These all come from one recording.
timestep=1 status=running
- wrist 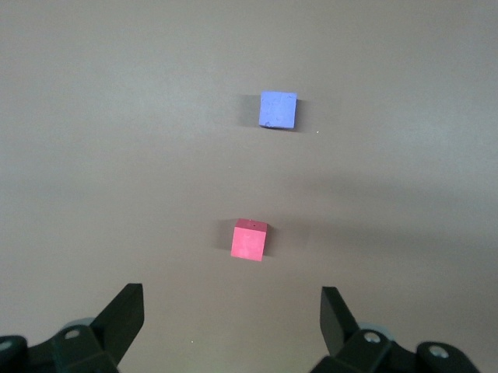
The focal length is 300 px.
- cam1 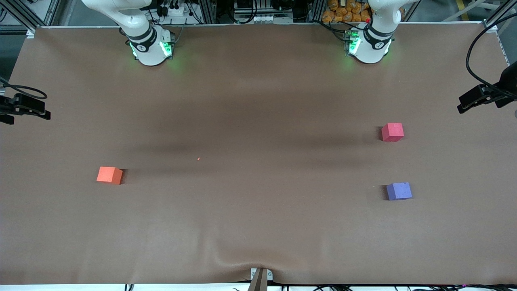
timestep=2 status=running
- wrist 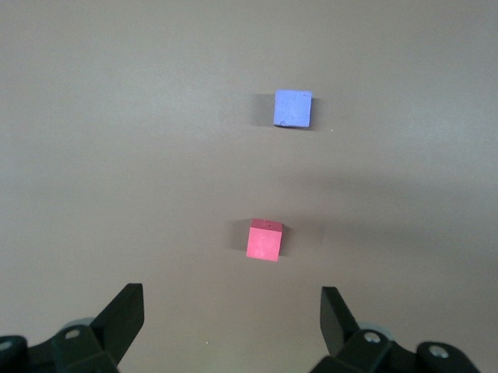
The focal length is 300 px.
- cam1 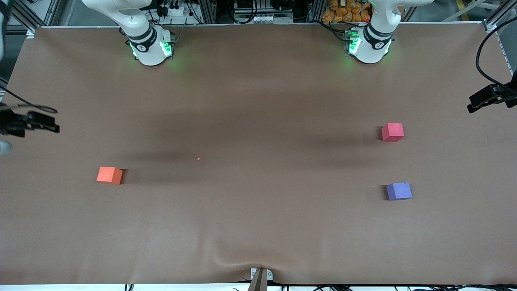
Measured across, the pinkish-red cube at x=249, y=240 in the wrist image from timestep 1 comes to 61 millimetres.
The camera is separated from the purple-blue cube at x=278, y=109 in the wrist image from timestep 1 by 524 millimetres.
